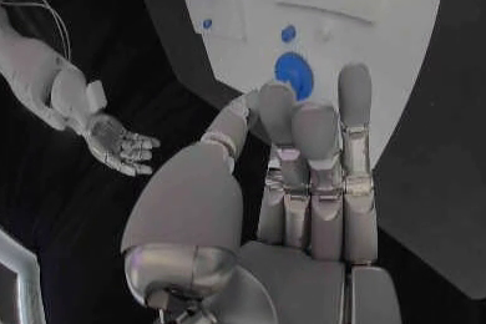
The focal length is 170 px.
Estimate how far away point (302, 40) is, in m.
0.186
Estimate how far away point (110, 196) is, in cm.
81.5
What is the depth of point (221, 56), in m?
0.333
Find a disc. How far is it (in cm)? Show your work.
Pixel: (292, 74)
Opposite edges: (279, 57), (312, 90)
Span in the image = √((312 - 279)² + (90 - 57)²) = 47 px
Real span ≈ 5.7 cm
Distance from the camera = focal length · real span / span in the image = 170 · 5.7 / 47 = 20.6 cm
